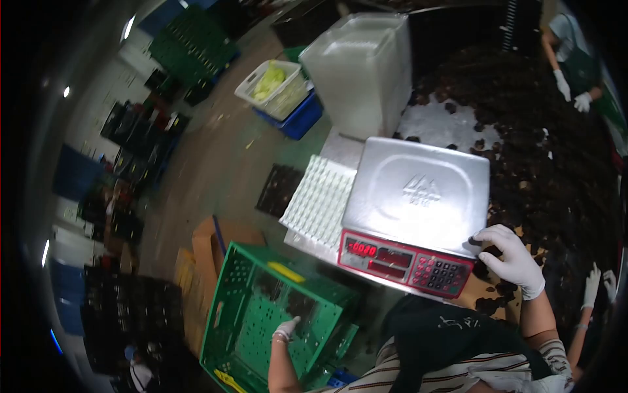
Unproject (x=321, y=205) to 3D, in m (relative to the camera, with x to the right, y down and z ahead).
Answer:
(-0.032, 0.009, 0.542)

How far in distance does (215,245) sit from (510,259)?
134.1cm

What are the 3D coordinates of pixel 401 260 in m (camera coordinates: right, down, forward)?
(0.139, 0.118, 0.382)

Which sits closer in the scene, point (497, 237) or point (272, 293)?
point (497, 237)

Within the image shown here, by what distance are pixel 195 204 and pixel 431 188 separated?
2.06 m

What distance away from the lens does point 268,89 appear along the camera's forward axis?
1219mm

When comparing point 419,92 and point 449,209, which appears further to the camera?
point 419,92

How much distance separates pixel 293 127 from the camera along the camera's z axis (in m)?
1.37

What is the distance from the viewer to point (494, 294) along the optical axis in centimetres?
31.8

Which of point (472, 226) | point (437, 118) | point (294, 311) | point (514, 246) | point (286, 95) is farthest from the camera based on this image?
point (286, 95)

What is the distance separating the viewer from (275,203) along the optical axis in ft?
3.85

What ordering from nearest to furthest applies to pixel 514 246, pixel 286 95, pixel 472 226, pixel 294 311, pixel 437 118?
pixel 514 246 < pixel 472 226 < pixel 437 118 < pixel 294 311 < pixel 286 95

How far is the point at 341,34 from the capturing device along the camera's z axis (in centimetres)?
35.6

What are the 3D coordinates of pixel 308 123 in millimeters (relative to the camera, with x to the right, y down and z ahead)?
(-188, -596, 1434)

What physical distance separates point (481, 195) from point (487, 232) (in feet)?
0.33

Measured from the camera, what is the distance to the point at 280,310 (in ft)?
2.04

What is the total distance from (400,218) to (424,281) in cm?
14.8

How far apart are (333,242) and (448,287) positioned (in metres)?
0.30

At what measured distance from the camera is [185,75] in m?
1.84

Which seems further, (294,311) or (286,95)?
(286,95)

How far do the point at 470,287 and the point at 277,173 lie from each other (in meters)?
1.18

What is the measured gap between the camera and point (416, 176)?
0.38 meters

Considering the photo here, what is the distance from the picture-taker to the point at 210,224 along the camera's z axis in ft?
3.63
